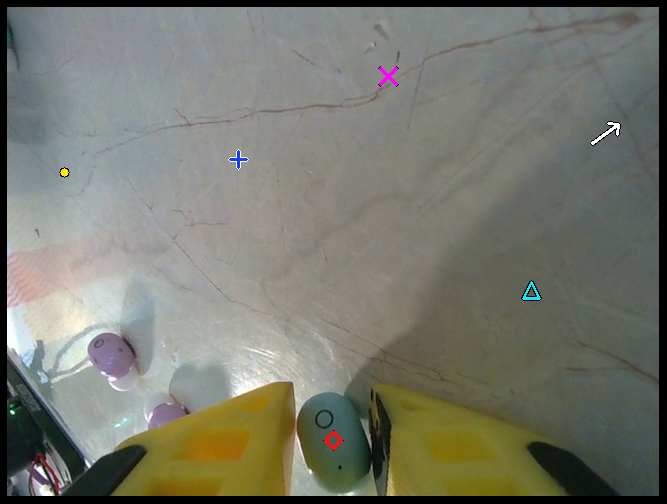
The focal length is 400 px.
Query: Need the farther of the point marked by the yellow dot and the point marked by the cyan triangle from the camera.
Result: point marked by the yellow dot
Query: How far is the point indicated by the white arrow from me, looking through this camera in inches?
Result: 2.0
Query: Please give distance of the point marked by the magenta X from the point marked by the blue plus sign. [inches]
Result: 1.8
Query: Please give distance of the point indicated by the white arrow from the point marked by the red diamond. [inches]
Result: 3.0
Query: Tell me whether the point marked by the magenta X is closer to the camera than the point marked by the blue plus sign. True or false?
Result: true
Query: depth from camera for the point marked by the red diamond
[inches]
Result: 3.4
